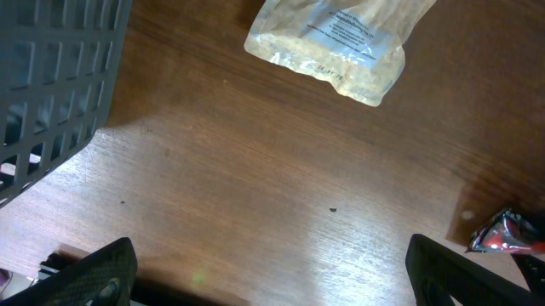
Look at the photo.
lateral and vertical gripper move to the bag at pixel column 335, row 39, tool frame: 2.1 in to the right, then 2.2 in up.
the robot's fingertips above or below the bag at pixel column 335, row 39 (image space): Below.
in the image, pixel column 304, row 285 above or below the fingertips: Below.
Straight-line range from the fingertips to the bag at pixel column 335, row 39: 7.9 in.
